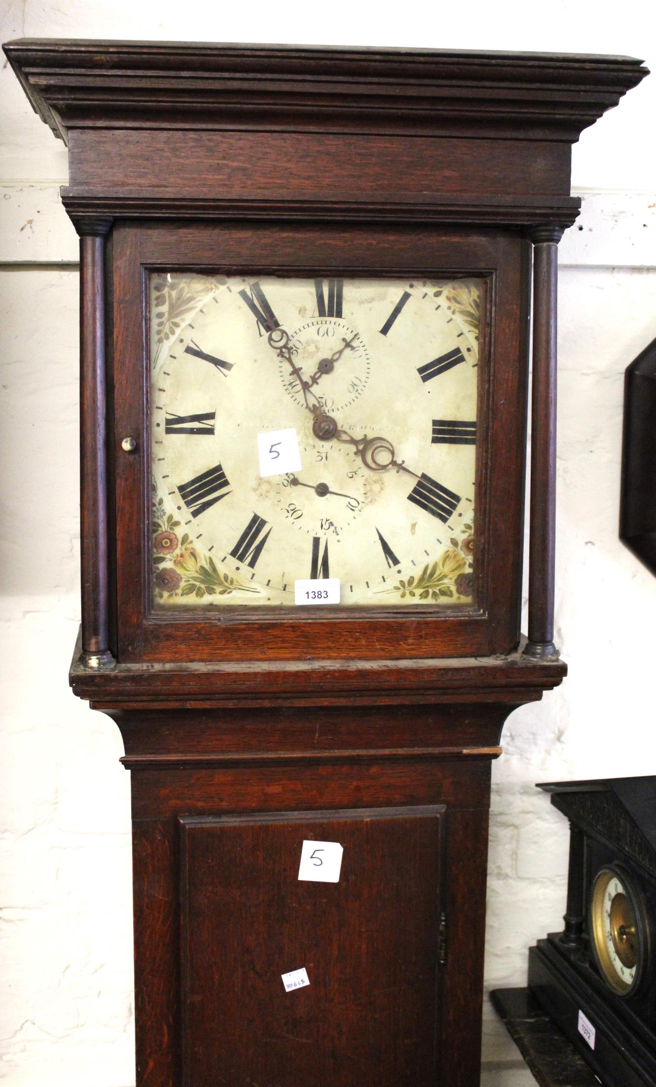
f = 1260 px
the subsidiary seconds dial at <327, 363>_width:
8.4 centimetres
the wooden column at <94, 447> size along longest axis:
38.7 centimetres
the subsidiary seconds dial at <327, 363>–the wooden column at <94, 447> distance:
21.6 centimetres
